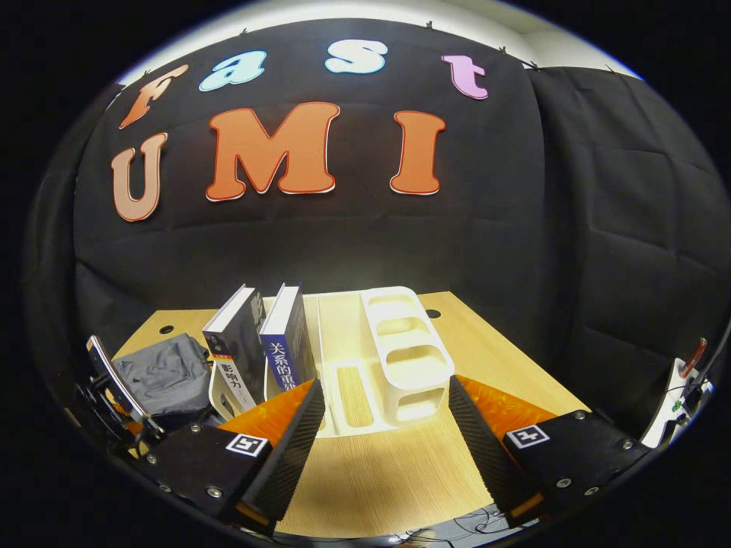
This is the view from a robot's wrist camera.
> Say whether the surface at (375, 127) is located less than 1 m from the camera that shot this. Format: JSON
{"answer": true}
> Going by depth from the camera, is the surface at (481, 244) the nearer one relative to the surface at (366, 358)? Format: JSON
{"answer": false}
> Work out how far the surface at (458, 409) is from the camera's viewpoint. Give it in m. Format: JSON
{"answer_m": 0.108}
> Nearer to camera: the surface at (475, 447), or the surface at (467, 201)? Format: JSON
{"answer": "surface at (475, 447)"}
